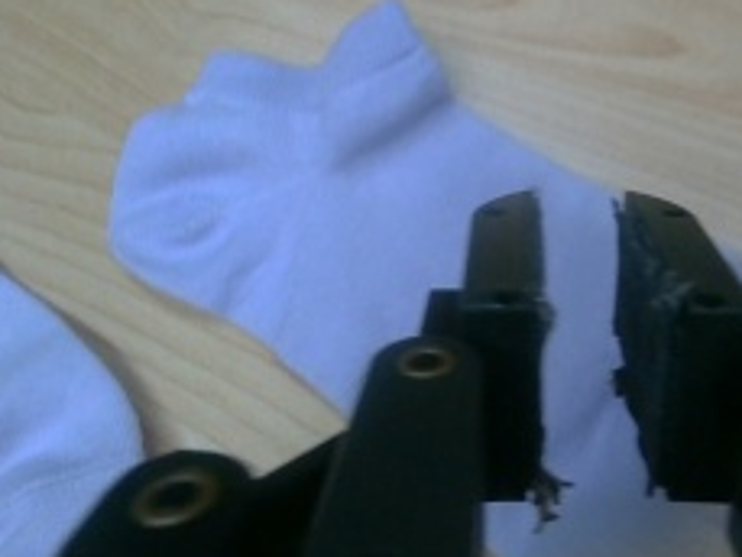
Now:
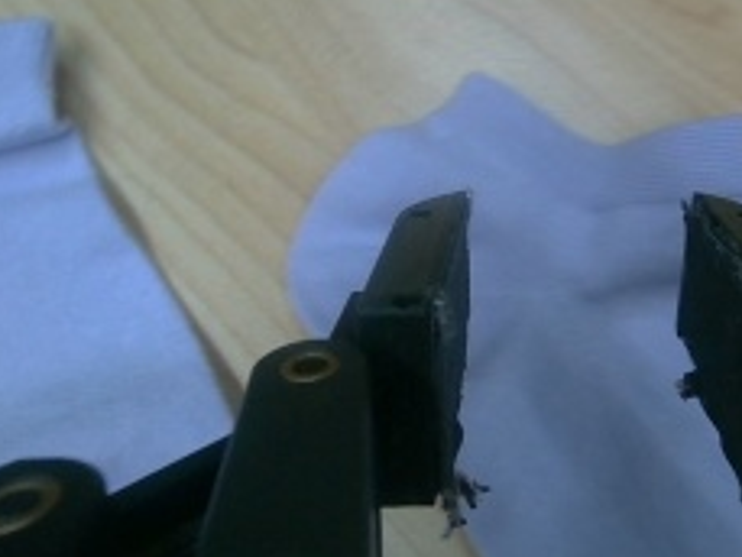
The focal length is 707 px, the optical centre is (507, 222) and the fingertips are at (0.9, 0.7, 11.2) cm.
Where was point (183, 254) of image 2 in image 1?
[35, 266]
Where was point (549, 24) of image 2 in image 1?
[269, 4]
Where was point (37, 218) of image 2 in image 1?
out of view
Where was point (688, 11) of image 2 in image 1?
out of view
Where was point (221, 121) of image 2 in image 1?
[42, 166]
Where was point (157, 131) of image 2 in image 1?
out of view
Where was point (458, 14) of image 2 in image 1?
[201, 24]
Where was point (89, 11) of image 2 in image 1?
out of view
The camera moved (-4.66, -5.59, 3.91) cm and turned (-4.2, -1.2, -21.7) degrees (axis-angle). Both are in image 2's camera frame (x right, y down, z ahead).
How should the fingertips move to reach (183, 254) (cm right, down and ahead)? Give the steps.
Same point in image 1: (35, 266)
Lens distortion: small
Without the rotation = (35, 266) rotated by (4.2, 1.2, 21.7) degrees = (79, 41)
Shift in y = 41 − 254 = -213 px
Pixels from centre = 41 − 222 = -181 px
Depth = (focal length × move down − pixels from centre × move ahead) / shift = (707 × (-5.59) − (-181) × 3.91) / (-213) = (-3952.13 − (-707.71)) / (-213) = -3244.42 / (-213) = 15.2 cm
Right of the camera = (x − centre x) × depth / focal length = (183 − 507) × 15.2 / 707 = -7.0 cm
Down from the camera = (y − centre y) × depth / focal length = (254 − 222) × 15.2 / 707 = 0.7 cm
From the fingertips = (right, down, depth) − fingertips = (-7.0, 0.7, 15.2) − (0.9, 0.7, 11.2) = (-7.9, 0.0, 4.0) cm
Would the fingertips close on that exact spot? no
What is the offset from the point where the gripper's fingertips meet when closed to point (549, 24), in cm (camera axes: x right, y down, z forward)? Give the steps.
Same point in image 1: (269, 4)
Lens distortion: small
Without the rotation = (269, 4) rotated by (4.2, 1.2, 21.7) degrees = (388, -124)
Shift in x = 388 − 549 = -161 px
Pixels from centre = 388 − 507 = -119 px
Depth = (focal length × move right − pixels from centre × move ahead) / shift = (707 × (-4.66) − (-119) × 3.91) / (-161) = (-3294.62 − (-465.29)) / (-161) = -2829.33 / (-161) = 17.6 cm
Right of the camera = (x − centre x) × depth / focal length = (549 − 507) × 17.6 / 707 = 1.0 cm
Down from the camera = (y − centre y) × depth / focal length = (24 − 222) × 17.6 / 707 = -4.9 cm
From the fingertips = (right, down, depth) − fingertips = (1.0, -4.9, 17.6) − (0.9, 0.7, 11.2) = (0.1, -5.6, 6.4) cm
Would the fingertips close on that exact spot? no
